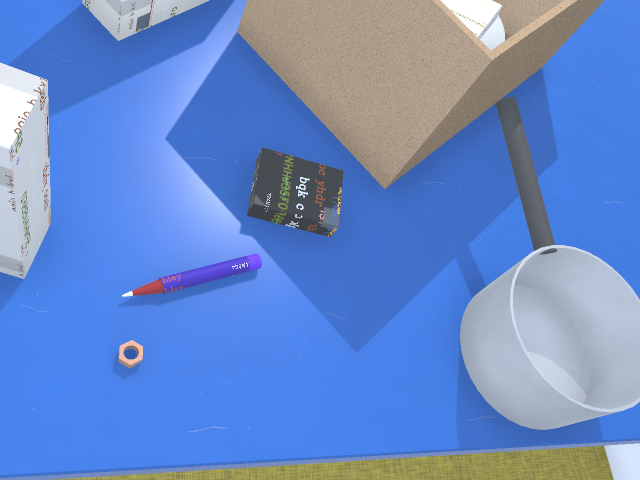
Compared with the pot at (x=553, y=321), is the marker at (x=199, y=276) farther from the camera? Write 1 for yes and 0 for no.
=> 0
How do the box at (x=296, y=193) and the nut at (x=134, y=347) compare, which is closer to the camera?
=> the nut
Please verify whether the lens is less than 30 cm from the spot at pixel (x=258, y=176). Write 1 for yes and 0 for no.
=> 0
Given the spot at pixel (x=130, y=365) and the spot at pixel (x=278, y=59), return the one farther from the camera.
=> the spot at pixel (x=278, y=59)
